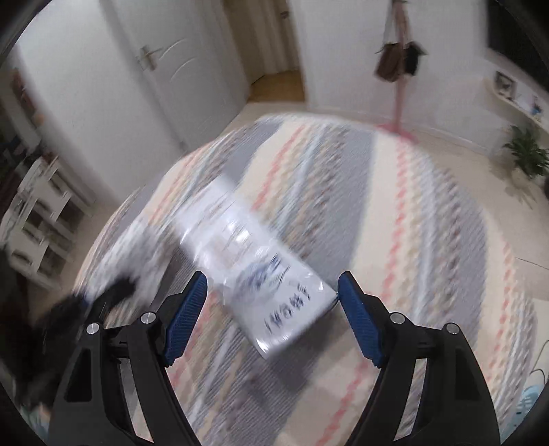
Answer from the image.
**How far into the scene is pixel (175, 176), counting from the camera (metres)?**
0.256 metres, roughly.

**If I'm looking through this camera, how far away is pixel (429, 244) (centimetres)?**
Looks like 13.7 centimetres.

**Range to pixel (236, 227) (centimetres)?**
14.5 centimetres or so.

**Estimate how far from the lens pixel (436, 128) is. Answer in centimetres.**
Estimated at 112.9 centimetres.

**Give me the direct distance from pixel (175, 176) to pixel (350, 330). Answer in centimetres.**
Somewhere around 26.4 centimetres.

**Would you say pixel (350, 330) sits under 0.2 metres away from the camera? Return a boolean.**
True

